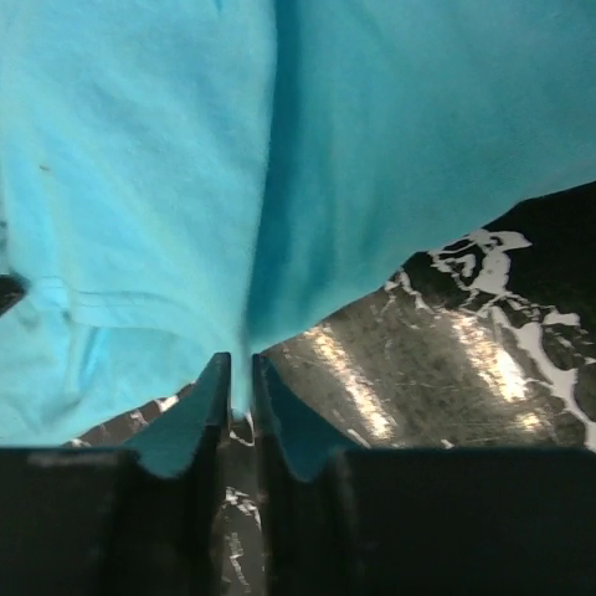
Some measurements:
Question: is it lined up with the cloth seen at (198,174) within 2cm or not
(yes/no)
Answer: No.

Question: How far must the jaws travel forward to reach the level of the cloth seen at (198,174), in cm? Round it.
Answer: Approx. 5cm.

